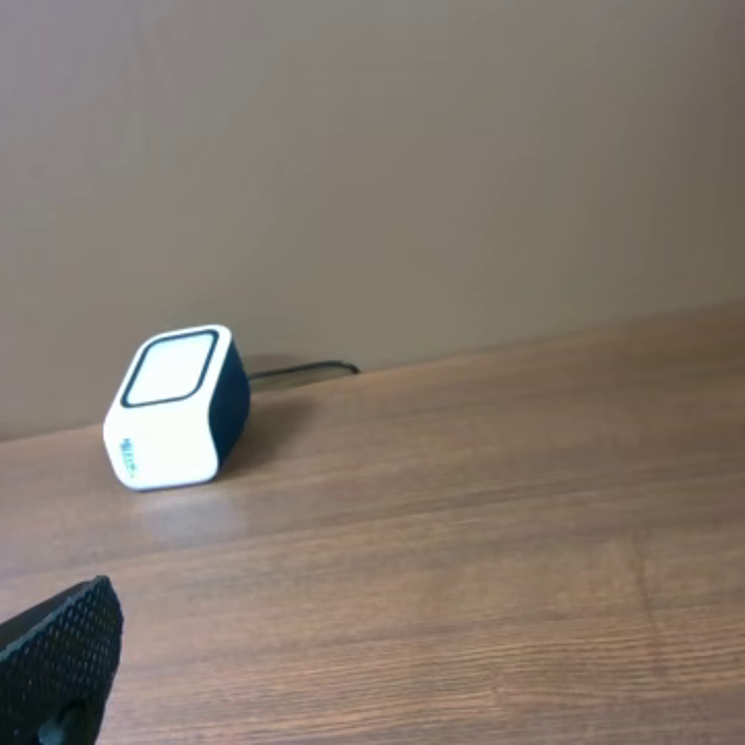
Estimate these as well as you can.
required jaw opening for the scanner (inches) ... 4.3
